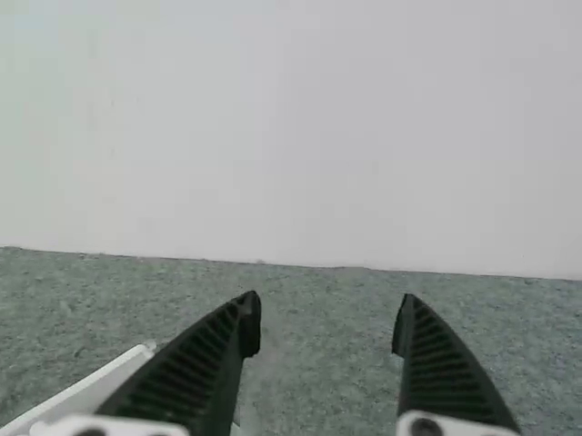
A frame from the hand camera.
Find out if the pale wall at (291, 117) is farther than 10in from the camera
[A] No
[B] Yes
B
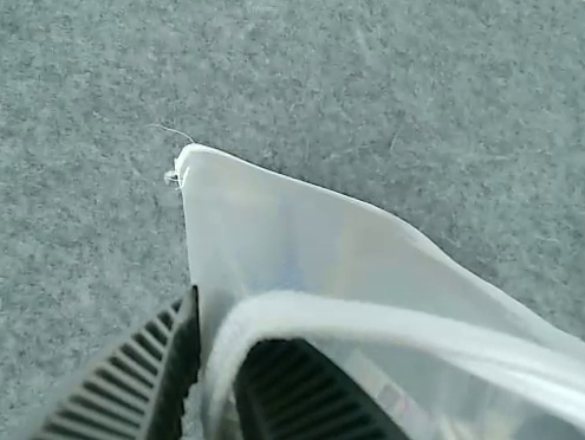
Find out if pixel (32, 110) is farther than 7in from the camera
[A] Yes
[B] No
A
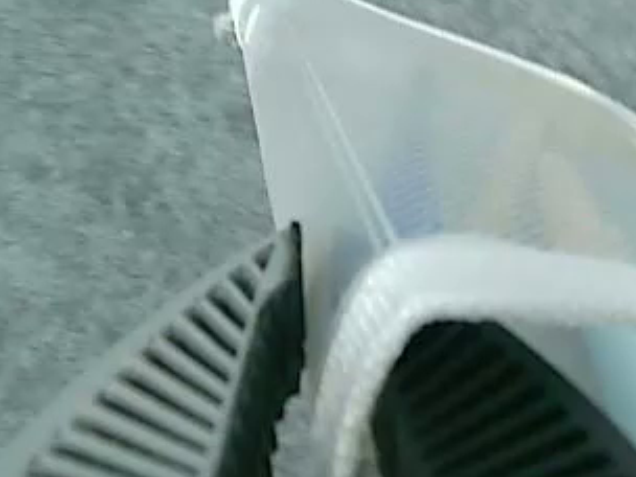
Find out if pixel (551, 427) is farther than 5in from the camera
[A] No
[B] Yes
A
